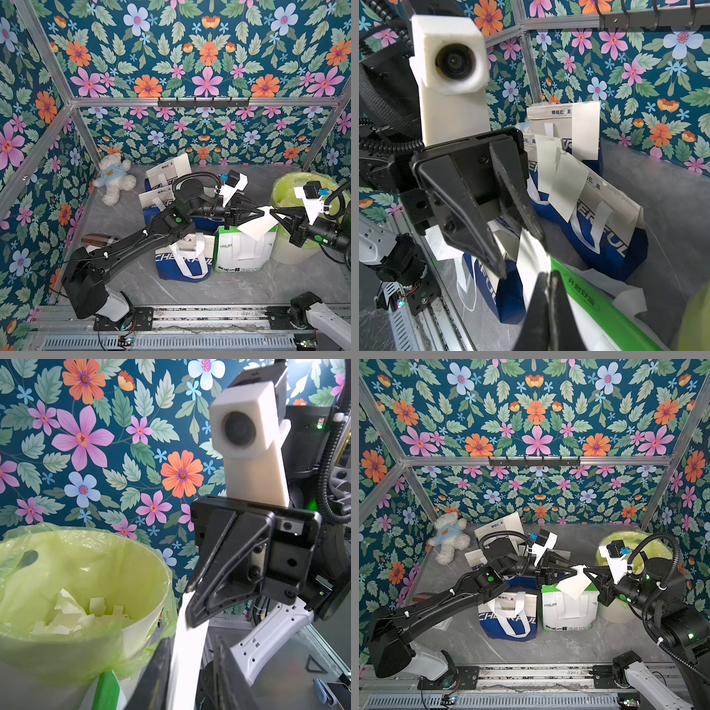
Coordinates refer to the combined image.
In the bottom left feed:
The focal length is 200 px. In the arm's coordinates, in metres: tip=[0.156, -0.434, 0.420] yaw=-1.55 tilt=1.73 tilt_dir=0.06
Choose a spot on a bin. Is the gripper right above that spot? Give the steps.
Bin: at (60, 571)
Where the gripper would land: (190, 662)
Error right in the image ≈ -0.234 m
Error up in the image ≈ 0.276 m
Image right, in the arm's axes = (cos(yaw), sin(yaw)) = (cos(-1.55), sin(-1.55)) = (0.021, -1.000)
Image up, in the arm's axes = (-sin(yaw), cos(yaw)) = (1.000, 0.021)
Move = error right × image right + error up × image up = -0.234 × (0.021, -1.000) + 0.276 × (1.000, 0.021) = (0.271, 0.240) m
Goal = tip + move = (0.156, -0.434) + (0.271, 0.240) = (0.427, -0.194) m
Length of the move = √(0.271² + 0.240²) = 0.362 m
Lined up (within 0.02 m)? 0.362 ≥ 0.02, so no
